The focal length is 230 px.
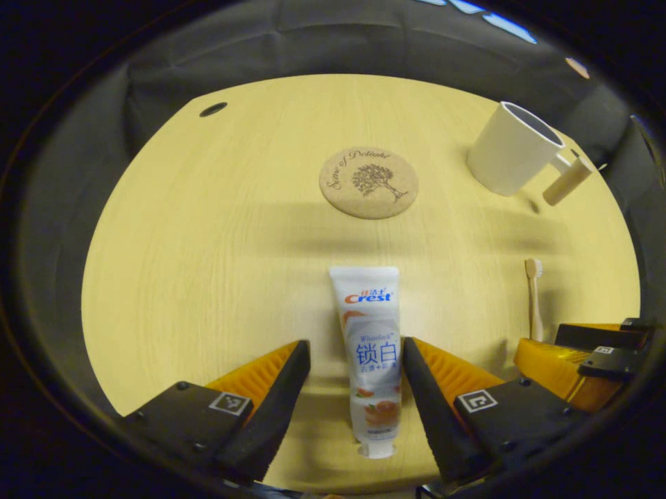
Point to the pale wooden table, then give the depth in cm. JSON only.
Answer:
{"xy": [207, 264], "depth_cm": 18.5}

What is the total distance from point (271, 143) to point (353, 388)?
30.6 centimetres

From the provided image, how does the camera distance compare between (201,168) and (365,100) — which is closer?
(201,168)

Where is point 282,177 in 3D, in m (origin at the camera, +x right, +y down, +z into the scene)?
(-0.056, -0.087, 0.221)

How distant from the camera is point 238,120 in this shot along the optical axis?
28.0 centimetres

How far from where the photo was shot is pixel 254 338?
159 mm

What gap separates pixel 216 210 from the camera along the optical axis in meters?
0.208

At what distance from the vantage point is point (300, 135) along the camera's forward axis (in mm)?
252

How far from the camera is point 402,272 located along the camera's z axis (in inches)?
7.08

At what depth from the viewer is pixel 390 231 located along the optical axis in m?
0.195

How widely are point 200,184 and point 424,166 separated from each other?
27.2 cm

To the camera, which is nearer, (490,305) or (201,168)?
(490,305)

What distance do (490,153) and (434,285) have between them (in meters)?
0.179

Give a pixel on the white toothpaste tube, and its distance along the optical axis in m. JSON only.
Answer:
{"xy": [372, 353], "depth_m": 0.123}

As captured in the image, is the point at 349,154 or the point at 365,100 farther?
the point at 365,100

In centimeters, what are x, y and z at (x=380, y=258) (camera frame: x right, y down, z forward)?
(4.1, 0.8, 18.5)

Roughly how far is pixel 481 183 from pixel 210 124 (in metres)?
0.442

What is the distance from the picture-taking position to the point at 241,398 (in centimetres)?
6.8

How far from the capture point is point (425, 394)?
8.2cm
